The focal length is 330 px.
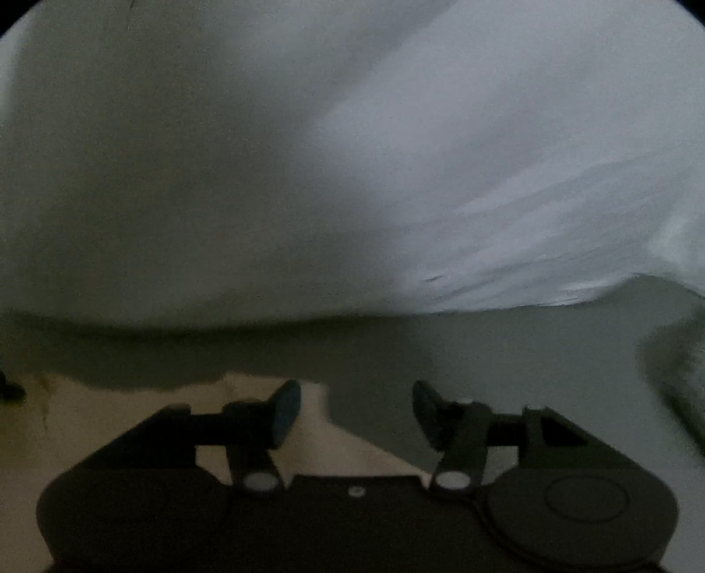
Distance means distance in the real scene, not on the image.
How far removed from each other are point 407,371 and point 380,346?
3.3 cm

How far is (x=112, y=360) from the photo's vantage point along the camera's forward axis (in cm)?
24.5

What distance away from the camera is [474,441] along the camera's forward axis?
71mm

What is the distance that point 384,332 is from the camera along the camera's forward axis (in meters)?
0.27

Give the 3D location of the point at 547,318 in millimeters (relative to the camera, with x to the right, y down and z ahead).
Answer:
(176, 12, 273)

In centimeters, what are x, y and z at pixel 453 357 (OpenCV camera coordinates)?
(7.4, 4.0, 24.8)

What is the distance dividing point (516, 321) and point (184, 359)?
29.4 centimetres

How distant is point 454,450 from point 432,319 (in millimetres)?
217

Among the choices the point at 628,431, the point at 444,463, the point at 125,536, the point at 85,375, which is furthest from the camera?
the point at 85,375

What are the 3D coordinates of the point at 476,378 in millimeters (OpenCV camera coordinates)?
(87, 54, 230)

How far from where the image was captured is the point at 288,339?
0.27 metres

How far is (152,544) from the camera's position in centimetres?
3.3

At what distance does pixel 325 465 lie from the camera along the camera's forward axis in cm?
18.2

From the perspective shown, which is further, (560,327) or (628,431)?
(560,327)

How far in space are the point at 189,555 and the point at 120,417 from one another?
0.766ft

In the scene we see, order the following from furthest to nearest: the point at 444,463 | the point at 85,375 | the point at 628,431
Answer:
the point at 85,375 → the point at 628,431 → the point at 444,463

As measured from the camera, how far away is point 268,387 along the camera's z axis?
22.9 cm

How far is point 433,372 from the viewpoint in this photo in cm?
23.8

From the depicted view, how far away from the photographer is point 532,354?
9.59 inches

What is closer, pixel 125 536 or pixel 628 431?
pixel 125 536

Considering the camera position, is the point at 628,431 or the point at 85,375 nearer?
the point at 628,431

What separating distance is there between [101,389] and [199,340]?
4.24 inches
